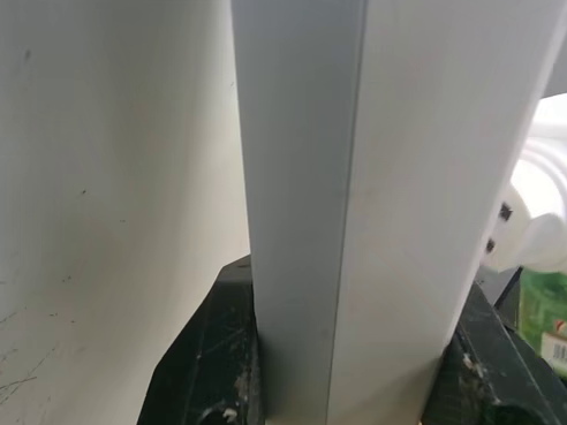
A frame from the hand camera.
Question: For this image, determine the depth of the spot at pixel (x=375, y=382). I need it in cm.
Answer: 6 centimeters

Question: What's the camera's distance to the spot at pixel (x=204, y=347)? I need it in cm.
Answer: 6 centimeters

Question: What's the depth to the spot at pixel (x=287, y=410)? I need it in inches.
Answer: 3 inches

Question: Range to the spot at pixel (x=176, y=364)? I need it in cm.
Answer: 6 centimeters

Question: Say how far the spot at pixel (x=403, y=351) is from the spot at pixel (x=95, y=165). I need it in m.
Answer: 0.06 meters

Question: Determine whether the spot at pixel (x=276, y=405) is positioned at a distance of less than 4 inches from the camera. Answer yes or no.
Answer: yes

